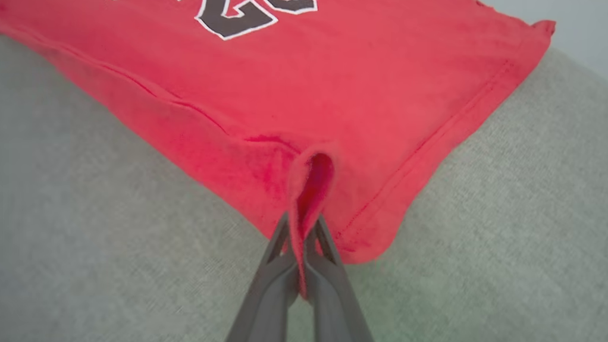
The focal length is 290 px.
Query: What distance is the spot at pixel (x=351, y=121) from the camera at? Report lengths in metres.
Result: 0.163
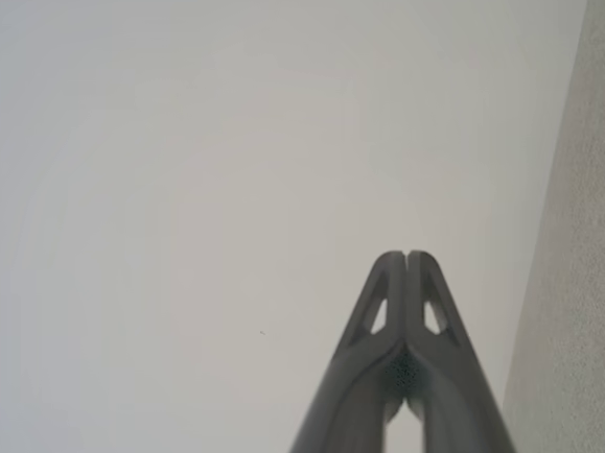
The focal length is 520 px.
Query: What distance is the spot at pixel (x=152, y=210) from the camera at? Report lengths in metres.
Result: 0.667
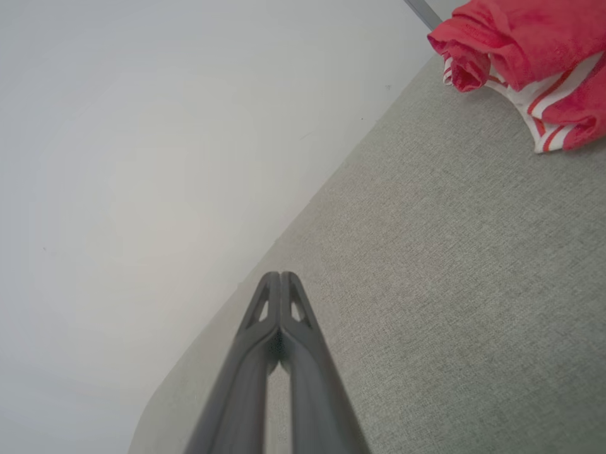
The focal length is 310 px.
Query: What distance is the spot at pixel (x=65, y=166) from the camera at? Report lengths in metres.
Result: 0.526
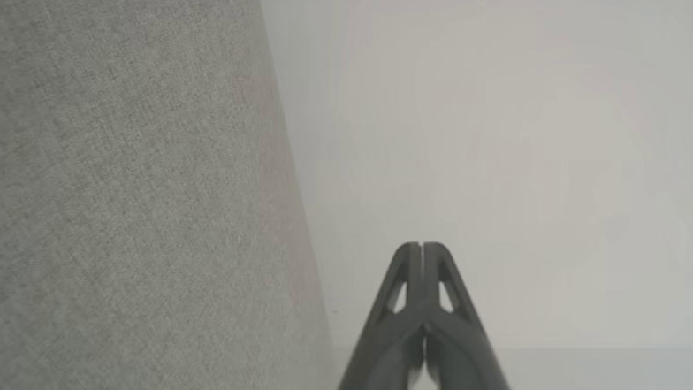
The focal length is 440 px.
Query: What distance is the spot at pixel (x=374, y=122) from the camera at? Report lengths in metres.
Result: 0.565
